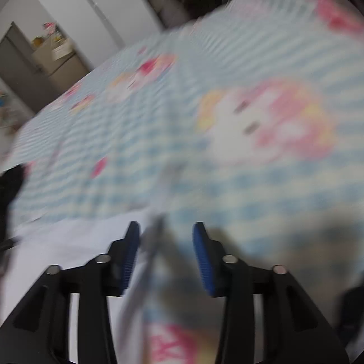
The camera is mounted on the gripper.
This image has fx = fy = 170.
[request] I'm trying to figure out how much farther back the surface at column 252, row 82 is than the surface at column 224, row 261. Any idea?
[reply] Roughly 9.4 centimetres
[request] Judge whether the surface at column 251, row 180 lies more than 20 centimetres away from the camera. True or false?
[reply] False
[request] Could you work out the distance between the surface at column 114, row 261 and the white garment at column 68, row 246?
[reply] Roughly 14.1 centimetres
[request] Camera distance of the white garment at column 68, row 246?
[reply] Roughly 16.4 centimetres
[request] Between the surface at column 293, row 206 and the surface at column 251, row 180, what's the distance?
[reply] Roughly 4.1 centimetres
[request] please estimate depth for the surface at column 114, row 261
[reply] Roughly 7.5 centimetres
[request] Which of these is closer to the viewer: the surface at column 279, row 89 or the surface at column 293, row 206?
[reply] The surface at column 293, row 206
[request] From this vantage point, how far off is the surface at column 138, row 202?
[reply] Roughly 16.5 centimetres
